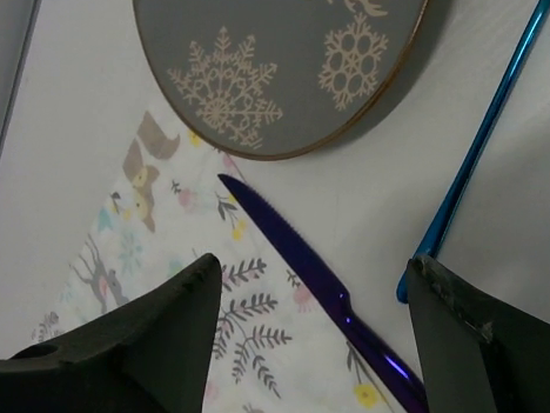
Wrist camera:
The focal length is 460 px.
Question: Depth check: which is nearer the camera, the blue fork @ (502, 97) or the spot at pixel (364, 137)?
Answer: the blue fork @ (502, 97)

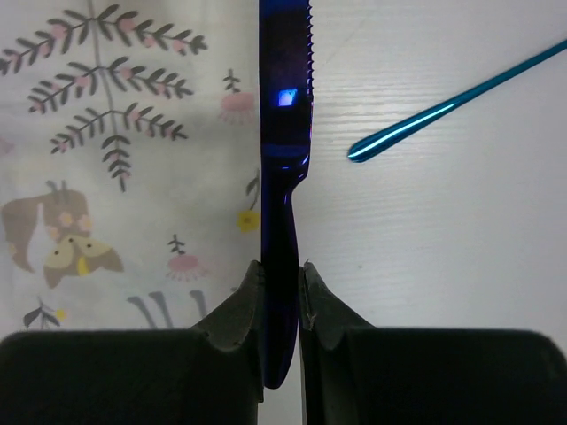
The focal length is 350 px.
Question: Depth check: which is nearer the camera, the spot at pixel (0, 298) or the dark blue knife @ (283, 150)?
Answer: the dark blue knife @ (283, 150)

